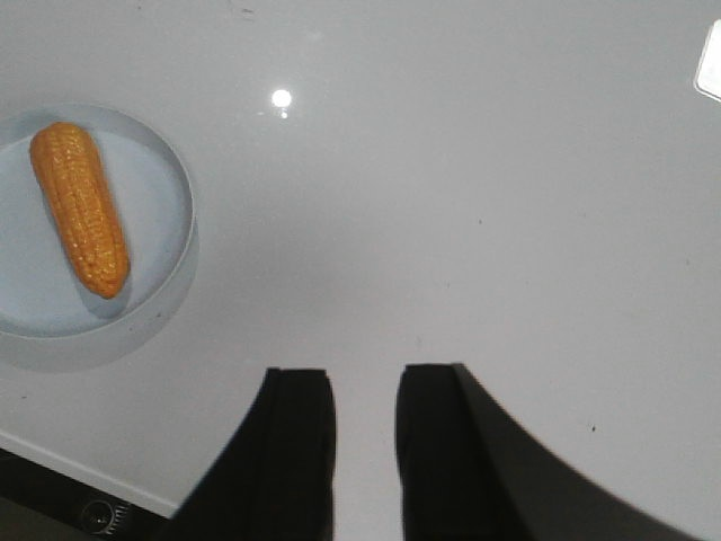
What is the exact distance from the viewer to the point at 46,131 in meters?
0.406

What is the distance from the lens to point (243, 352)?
0.421 meters

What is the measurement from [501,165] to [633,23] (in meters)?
0.214

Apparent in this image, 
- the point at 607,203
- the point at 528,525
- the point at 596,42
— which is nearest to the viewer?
the point at 528,525

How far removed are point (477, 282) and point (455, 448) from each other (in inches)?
14.94

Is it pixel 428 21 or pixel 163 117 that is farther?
pixel 428 21

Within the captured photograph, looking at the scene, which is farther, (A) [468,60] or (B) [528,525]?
(A) [468,60]

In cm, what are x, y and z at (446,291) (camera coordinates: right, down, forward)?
(7.3, 2.8, 45.2)

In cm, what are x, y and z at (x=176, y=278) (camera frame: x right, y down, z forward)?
(-13.9, 1.7, 43.0)

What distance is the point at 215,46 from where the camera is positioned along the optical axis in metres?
0.486

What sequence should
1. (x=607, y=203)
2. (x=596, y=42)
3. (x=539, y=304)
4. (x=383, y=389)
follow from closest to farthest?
(x=383, y=389) < (x=539, y=304) < (x=607, y=203) < (x=596, y=42)

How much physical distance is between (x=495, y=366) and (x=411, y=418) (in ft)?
1.197

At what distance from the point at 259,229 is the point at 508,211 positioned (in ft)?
0.695

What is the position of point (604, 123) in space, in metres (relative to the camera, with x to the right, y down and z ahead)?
(0.227, -0.123, 0.513)

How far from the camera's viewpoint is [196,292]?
428 millimetres

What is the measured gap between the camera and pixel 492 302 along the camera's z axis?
0.454 m

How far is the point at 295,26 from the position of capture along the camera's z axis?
0.501 metres

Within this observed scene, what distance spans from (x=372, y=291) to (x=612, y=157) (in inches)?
10.02

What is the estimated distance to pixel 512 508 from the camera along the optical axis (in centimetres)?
6.9

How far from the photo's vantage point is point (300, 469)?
7.9 cm

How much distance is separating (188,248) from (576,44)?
40.4 cm

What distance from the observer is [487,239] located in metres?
0.469

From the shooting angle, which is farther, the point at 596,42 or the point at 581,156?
the point at 596,42
